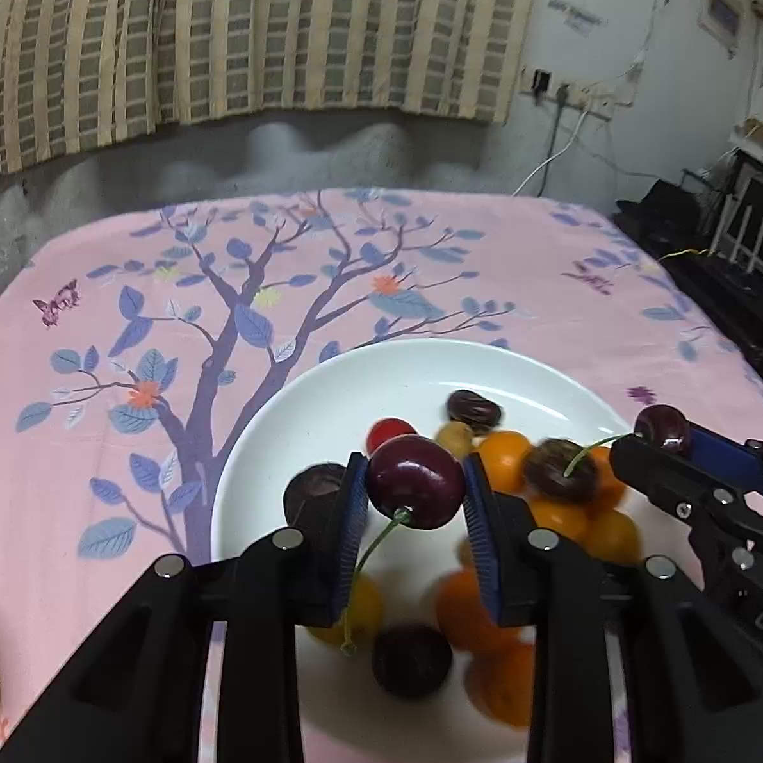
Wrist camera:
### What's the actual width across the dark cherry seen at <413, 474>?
Approx. 2.9 cm.

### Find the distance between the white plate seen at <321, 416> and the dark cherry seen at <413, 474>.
Approx. 13.5 cm.

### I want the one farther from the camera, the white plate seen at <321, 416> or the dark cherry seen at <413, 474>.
The white plate.

